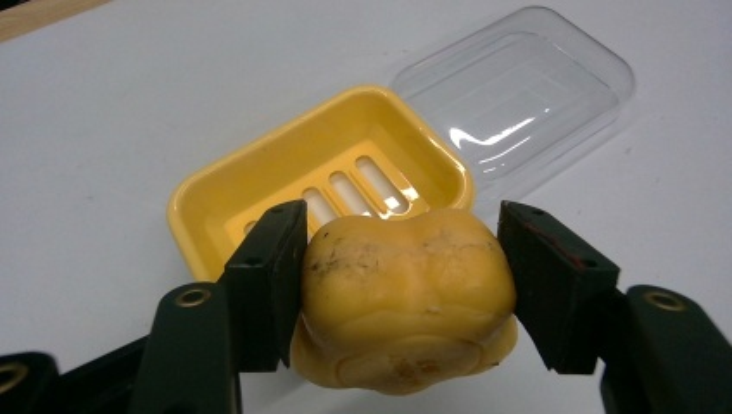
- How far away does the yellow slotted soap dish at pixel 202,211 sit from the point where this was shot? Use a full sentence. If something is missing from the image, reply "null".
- From the lens, the yellow slotted soap dish at pixel 202,211 is about 185 mm away.
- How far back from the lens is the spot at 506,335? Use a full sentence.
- Relative to the camera, the spot at 506,335 sits at a depth of 86 mm.
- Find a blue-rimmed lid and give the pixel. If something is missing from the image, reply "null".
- null
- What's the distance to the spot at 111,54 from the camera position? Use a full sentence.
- In this image, the depth of the spot at 111,54 is roughly 273 mm.
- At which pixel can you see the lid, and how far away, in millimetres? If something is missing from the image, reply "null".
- 518,87, 242 mm
